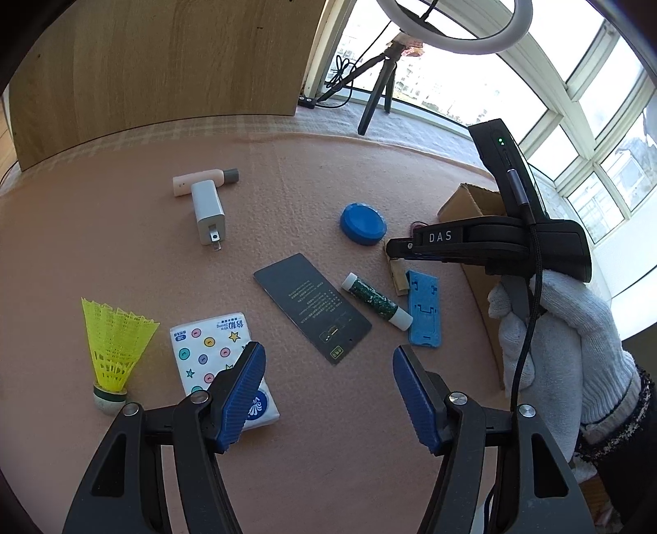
the dark card measured length (millimeters)	97
lens-to-yellow shuttlecock distance (millimeters)	124
the blue lid at (364, 225) physical width (millimeters)	48
closer one (the blue lid at (364, 225), the dark card)	dark card
